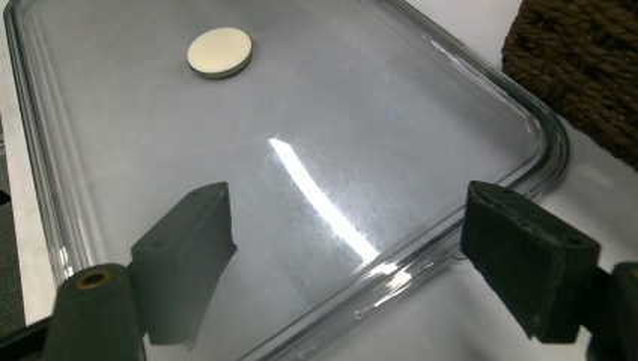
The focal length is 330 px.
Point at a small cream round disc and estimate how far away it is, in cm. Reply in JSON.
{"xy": [220, 50], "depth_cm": 17.5}
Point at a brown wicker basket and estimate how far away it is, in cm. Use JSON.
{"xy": [571, 48], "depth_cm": 12.4}
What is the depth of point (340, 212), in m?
0.129
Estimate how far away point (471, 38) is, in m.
0.169
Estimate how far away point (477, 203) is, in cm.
8.0
